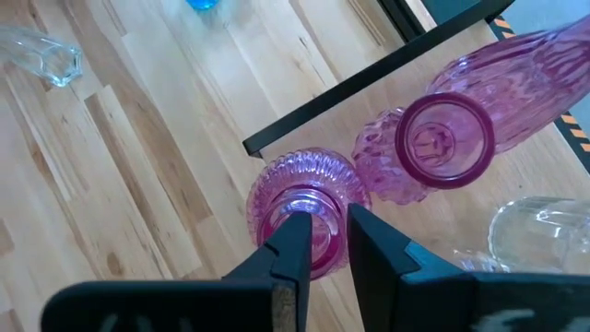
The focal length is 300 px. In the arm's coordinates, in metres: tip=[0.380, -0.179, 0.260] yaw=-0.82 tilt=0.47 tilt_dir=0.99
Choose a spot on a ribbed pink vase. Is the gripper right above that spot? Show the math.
Ribbed pink vase: at (308, 183)
Going straight down, the gripper lands at: (330, 216)
Error right in the image ~ -0.008 m
Error up in the image ~ 0.012 m
Image right, in the arm's axes = (cos(yaw), sin(yaw)) = (cos(-0.82), sin(-0.82)) = (0.682, -0.731)
Image up, in the arm's axes = (-sin(yaw), cos(yaw)) = (0.731, 0.682)
Move = error right * image right + error up * image up = -0.008 * (0.682, -0.731) + 0.012 * (0.731, 0.682) = (0.003, 0.014) m
Goal = tip + move = (0.380, -0.179) + (0.003, 0.014) = (0.383, -0.165) m
Length of the move = sqrt(0.003**2 + 0.014**2) = 0.014 m
Lined up (within 0.02 m)? 0.014 < 0.02, so yes
